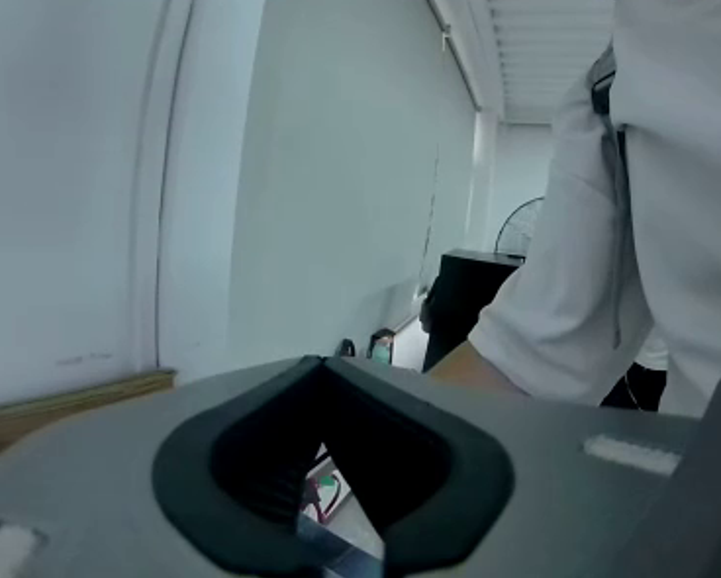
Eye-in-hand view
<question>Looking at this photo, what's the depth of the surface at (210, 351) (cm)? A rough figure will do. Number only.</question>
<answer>38</answer>
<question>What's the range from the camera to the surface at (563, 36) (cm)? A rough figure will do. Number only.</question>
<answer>169</answer>
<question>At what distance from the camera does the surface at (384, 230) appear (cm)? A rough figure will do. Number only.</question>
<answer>135</answer>
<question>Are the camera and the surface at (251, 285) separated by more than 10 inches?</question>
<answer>Yes</answer>
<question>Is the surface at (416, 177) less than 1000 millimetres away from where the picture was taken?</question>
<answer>No</answer>
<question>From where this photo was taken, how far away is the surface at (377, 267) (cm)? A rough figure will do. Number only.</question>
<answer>137</answer>
